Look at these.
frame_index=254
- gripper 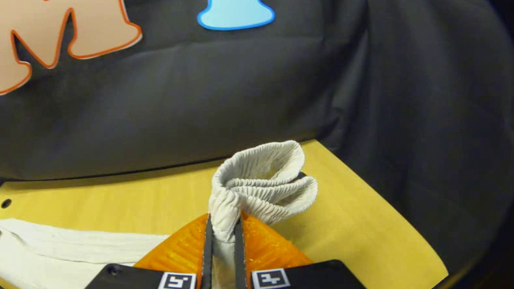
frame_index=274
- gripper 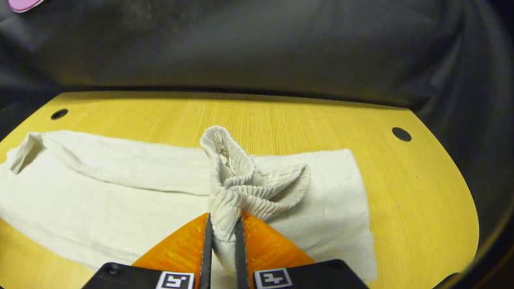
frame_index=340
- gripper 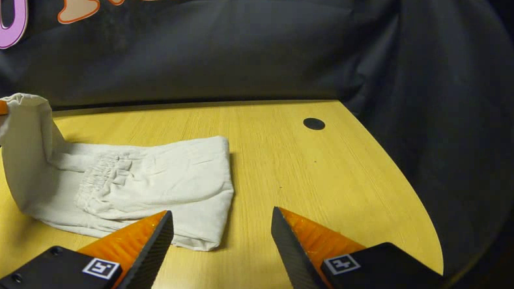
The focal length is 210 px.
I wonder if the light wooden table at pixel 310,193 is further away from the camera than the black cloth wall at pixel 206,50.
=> Nope.
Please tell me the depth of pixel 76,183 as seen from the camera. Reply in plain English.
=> It's 0.285 m away.
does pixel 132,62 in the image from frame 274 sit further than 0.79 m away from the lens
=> Nope.
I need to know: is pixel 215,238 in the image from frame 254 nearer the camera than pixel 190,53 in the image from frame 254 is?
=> Yep.
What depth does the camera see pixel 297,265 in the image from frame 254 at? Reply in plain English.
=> Roughly 0.084 m from the viewpoint.
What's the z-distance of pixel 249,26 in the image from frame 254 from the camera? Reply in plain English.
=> Its depth is about 0.380 m.
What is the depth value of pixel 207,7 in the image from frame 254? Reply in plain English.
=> 0.325 m, roughly.
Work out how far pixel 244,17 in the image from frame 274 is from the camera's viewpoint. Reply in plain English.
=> That's 0.356 m.
